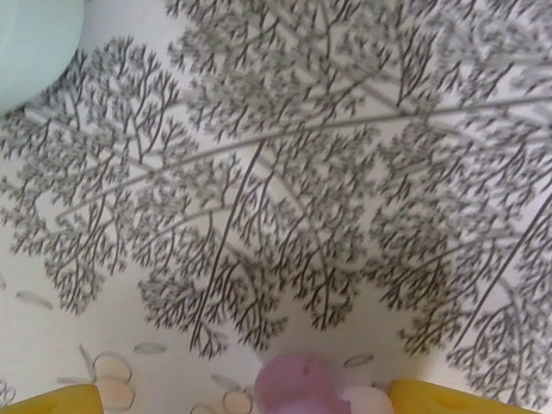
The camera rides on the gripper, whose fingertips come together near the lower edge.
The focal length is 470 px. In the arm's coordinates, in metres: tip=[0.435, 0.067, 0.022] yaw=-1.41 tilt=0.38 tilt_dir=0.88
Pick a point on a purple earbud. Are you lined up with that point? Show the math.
Purple earbud: at (306, 411)
Where the gripper would land: (249, 396)
Gap right in the picture ~ 0.012 m
Gap up in the picture ~ 0.002 m
Picture right, in the arm's axes = (cos(yaw), sin(yaw)) = (cos(-1.41), sin(-1.41)) = (0.160, -0.987)
Picture up, in the arm's axes = (-sin(yaw), cos(yaw)) = (0.987, 0.160)
Move = gap right * picture right + gap up * picture up = 0.012 * (0.160, -0.987) + 0.002 * (0.987, 0.160) = (0.004, -0.012) m
Target = tip + move = (0.435, 0.067) + (0.004, -0.012) = (0.439, 0.055) m
Distance to move = sqrt(0.004**2 + (-0.012)**2) = 0.013 m
Lined up (within 0.02 m)? 0.013 < 0.02, so yes
